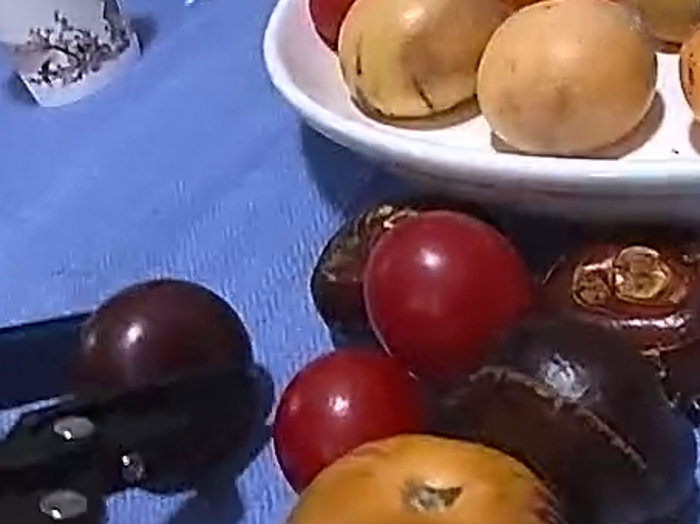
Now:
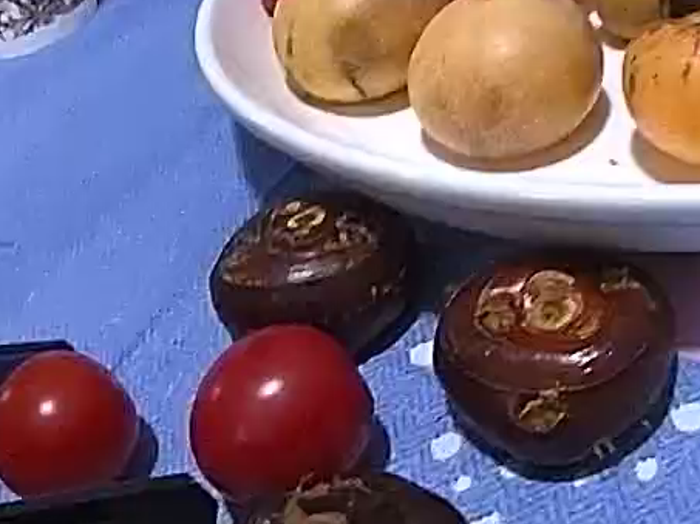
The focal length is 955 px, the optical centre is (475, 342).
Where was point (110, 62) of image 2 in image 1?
[161, 101]
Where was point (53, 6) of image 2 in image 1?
[99, 53]
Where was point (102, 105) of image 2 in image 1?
[164, 141]
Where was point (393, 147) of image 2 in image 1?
[469, 151]
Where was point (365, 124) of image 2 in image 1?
[436, 134]
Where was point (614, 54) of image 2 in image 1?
[665, 53]
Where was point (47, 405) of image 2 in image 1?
moved
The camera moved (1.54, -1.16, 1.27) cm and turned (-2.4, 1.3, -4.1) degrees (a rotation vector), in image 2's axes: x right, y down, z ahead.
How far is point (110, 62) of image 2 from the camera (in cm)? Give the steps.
In image 1: (161, 101)
Lens distortion: too large to triangulate
Depth by eye ~ 31.7 cm
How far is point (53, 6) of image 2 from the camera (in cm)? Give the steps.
In image 1: (99, 53)
Lens distortion: too large to triangulate
Depth by eye ~ 34.0 cm
